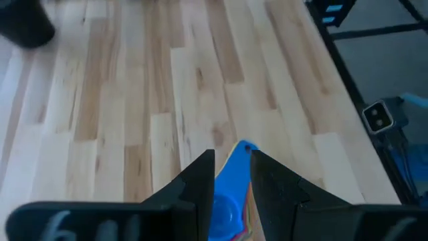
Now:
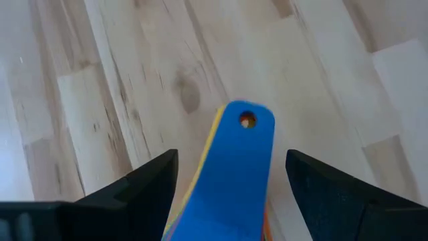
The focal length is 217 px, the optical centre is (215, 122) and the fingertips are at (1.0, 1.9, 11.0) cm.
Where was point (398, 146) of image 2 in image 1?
[321, 182]
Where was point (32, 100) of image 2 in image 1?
[134, 125]
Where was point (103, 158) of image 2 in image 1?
[166, 161]
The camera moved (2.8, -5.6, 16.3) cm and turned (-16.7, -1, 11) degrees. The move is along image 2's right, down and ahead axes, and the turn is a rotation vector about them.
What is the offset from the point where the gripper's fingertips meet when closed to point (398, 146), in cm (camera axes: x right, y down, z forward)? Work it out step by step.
In image 1: (321, 182)
Lens distortion: small
Without the rotation = (321, 182) rotated by (16.7, 1, -11) degrees = (327, 97)
Disparity in x = 327 - 398 = -71 px
Pixels from centre = 327 - 215 = 112 px
Depth = (focal length * move right - pixels from centre * move ahead) / disparity = (217 * 2.8 - 112 * 16.3) / (-71) = (607.6 - 1825.6) / (-71) = -1218 / (-71) = 17.2 cm
Right of the camera: about 14.7 cm
Down from the camera: about 2.0 cm
From the fingertips = (right, down, depth) - fingertips = (14.7, 2.0, 17.2) - (1.0, 1.9, 11.0) = (13.7, 0.1, 6.2) cm
Between the fingers? no
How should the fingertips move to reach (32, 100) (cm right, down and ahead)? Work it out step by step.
In image 1: (134, 125)
Lens distortion: small
Without the rotation = (134, 125) rotated by (16.7, 1, -11) degrees = (132, 77)
Disparity in x = 132 - 32 = 100 px
Pixels from centre = 132 - 215 = -83 px
Depth = (focal length * move right - pixels from centre * move ahead) / disparity = (217 * 2.8 - (-83) * 16.3) / 100 = (607.6 - (-1352.9)) / 100 = 1960.5 / 100 = 19.6 cm
Right of the camera: about -16.8 cm
Down from the camera: about -2.0 cm
From the fingertips = (right, down, depth) - fingertips = (-16.8, -2.0, 19.6) - (1.0, 1.9, 11.0) = (-17.8, -3.9, 8.6) cm
Between the fingers? no
